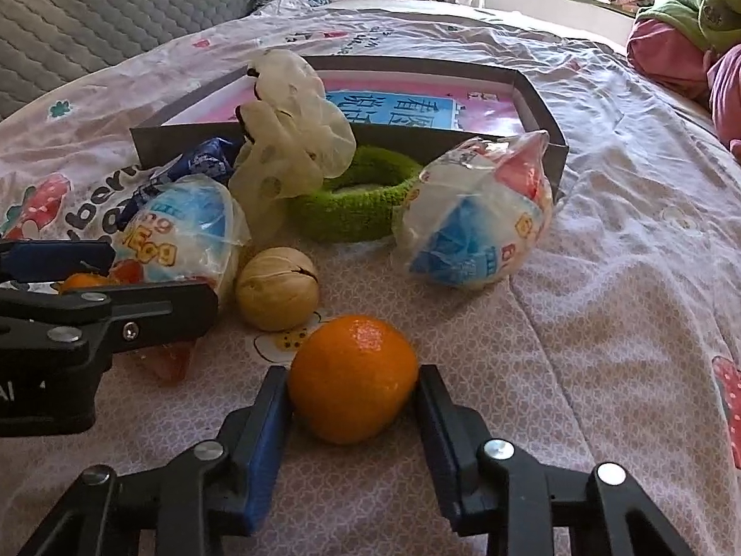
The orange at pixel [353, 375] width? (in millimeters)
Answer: 38 mm
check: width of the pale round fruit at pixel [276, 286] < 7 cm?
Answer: yes
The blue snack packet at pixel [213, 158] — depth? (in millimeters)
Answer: 175 mm
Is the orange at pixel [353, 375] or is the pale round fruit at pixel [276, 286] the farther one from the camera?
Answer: the pale round fruit
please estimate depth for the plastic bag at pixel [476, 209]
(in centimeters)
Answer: 11.9 cm
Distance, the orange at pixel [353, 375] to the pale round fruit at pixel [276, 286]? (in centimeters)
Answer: 5.2 cm
